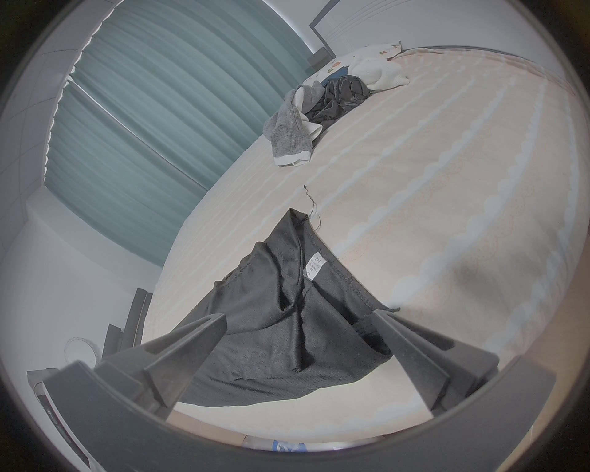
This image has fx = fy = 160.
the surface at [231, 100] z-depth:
108.2 centimetres
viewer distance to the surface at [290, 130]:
32.4 centimetres
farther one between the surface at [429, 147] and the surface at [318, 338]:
The surface at [429, 147]
